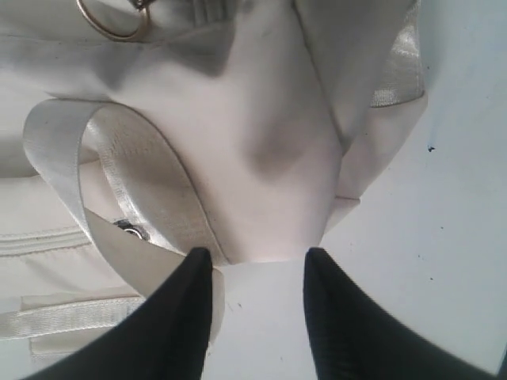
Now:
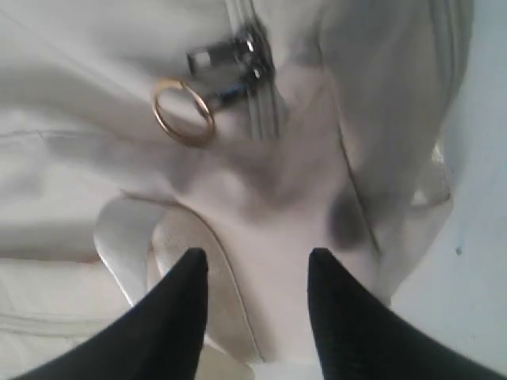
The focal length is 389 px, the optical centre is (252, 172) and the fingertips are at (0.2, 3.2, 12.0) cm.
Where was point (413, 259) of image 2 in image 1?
[384, 160]
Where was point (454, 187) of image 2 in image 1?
[429, 83]
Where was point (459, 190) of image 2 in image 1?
[434, 87]
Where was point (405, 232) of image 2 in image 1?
[374, 131]
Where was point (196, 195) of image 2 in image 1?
[132, 91]
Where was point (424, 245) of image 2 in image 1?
[395, 144]
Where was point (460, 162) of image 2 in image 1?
[438, 59]
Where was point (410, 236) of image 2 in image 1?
[380, 135]
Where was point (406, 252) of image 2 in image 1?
[377, 153]
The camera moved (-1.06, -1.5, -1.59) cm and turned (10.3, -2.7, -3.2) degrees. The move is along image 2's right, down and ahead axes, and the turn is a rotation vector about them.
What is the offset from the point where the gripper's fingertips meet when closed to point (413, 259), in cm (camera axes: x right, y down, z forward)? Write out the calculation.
Same point in image 1: (384, 160)
Lens distortion: small
With the camera's turn undone = (384, 160) rotated by (-10.3, 2.7, 3.2) degrees = (405, 239)
Parallax in y = 239 - 259 = -20 px
Pixels from centre = 239 - 172 = 67 px
Depth = (focal length * move down - pixels from centre * move ahead) / parallax = (389 * (-1.5) - 67 * (-1.59)) / (-20) = (-583.5 - (-106.53)) / (-20) = -476.97 / (-20) = 23.8 cm
Right of the camera = (x - centre x) * depth / focal length = (413 - 252) * 23.8 / 389 = 9.9 cm
Down from the camera = (y - centre y) * depth / focal length = (259 - 172) * 23.8 / 389 = 5.3 cm
Offset = (right, down, depth) - fingertips = (9.9, 5.3, 23.8) - (0.2, 3.2, 12.0) = (9.7, 2.1, 11.8) cm
Is that point where the fingertips would close? no
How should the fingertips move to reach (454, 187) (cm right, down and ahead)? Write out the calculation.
Same point in image 1: (429, 83)
Lens distortion: small
With the camera's turn undone = (429, 83) rotated by (-10.3, 2.7, 3.2) degrees = (450, 164)
Parallax in y = 164 - 187 = -23 px
Pixels from centre = 164 - 172 = -8 px
Depth = (focal length * move down - pixels from centre * move ahead) / parallax = (389 * (-1.5) - (-8) * (-1.59)) / (-23) = (-583.5 - 12.72) / (-23) = -596.22 / (-23) = 25.9 cm
Right of the camera = (x - centre x) * depth / focal length = (454 - 252) * 25.9 / 389 = 13.4 cm
Down from the camera = (y - centre y) * depth / focal length = (187 - 172) * 25.9 / 389 = 1.0 cm
Offset = (right, down, depth) - fingertips = (13.4, 1.0, 25.9) - (0.2, 3.2, 12.0) = (13.2, -2.2, 13.9) cm
Is that point where the fingertips would close? no
